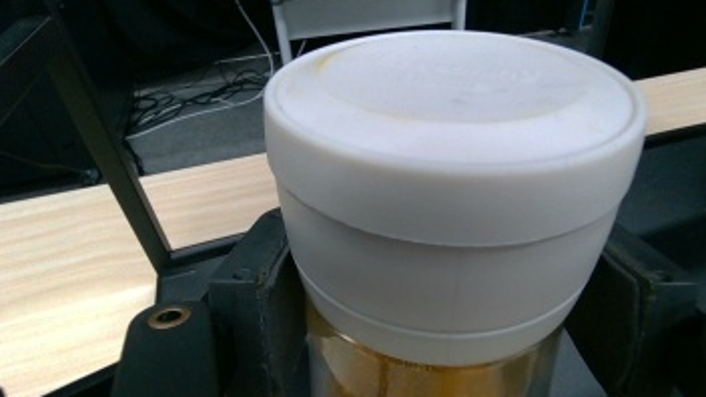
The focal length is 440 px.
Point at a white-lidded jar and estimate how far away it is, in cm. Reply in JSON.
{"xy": [456, 137], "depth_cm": 5.4}
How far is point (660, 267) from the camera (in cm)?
7.3
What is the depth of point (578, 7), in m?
2.356
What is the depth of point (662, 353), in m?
0.072
